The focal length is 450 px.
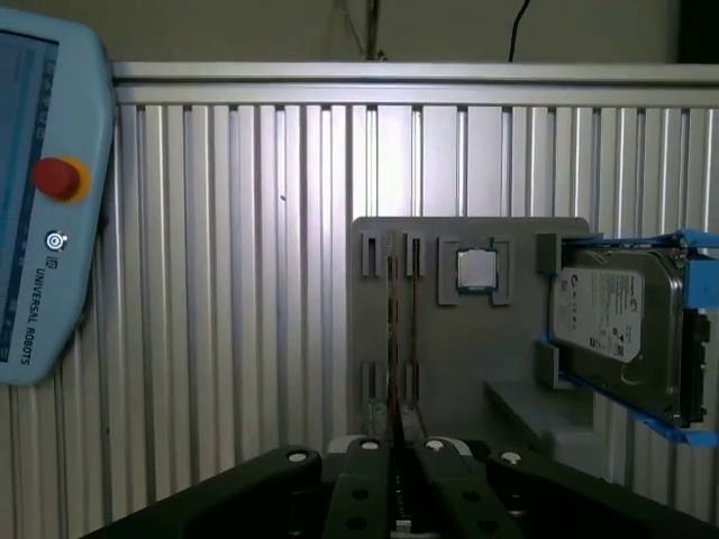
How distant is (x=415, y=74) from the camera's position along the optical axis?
1.235 feet

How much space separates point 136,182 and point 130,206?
21 millimetres

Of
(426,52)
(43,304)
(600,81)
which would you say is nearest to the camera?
(43,304)

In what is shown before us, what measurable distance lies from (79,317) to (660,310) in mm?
422

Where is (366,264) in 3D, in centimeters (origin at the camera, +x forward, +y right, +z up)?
(35.8, 0.5, 0.8)

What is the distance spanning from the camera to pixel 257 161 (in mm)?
382

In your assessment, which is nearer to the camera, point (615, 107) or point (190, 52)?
point (615, 107)

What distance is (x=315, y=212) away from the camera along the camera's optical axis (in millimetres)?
385

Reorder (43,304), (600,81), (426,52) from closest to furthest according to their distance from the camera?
1. (43,304)
2. (600,81)
3. (426,52)

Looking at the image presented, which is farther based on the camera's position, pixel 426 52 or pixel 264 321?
pixel 426 52

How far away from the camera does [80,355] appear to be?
0.390m

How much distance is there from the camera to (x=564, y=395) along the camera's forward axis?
0.392m

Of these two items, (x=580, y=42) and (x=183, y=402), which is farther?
(x=580, y=42)

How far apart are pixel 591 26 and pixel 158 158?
1.128 m

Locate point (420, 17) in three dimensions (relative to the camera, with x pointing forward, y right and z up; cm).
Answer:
(106.1, 14.5, 62.0)

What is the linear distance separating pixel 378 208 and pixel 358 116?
81 mm

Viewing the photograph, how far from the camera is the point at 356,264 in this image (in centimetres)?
38.0

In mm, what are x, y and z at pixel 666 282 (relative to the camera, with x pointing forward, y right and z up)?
(246, 171, -4)

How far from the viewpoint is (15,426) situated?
1.301 ft

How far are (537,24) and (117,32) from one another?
101.7 cm

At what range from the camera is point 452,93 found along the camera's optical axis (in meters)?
0.380

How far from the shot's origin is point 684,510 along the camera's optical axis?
40.6cm

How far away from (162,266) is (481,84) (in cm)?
31.8
